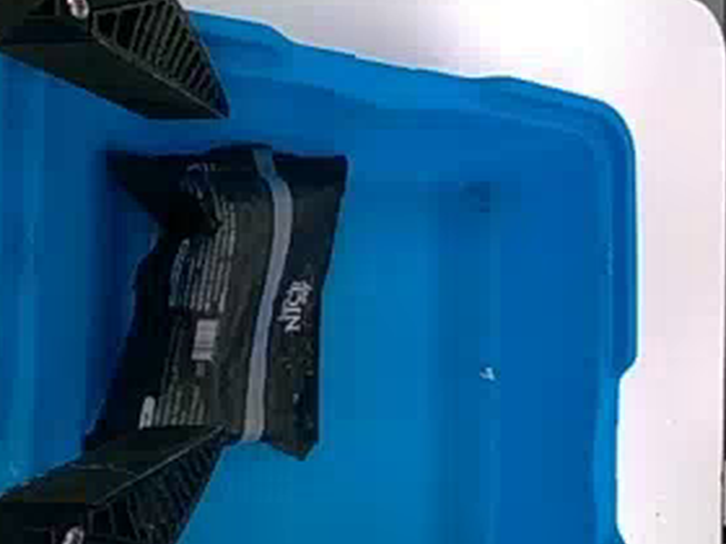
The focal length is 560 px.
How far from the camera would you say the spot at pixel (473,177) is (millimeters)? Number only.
285

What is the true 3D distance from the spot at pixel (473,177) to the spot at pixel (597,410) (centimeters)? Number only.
12.9

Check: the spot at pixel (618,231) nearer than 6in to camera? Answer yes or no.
no

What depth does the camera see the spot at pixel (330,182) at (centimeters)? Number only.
24.7

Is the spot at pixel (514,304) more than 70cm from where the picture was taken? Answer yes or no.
no

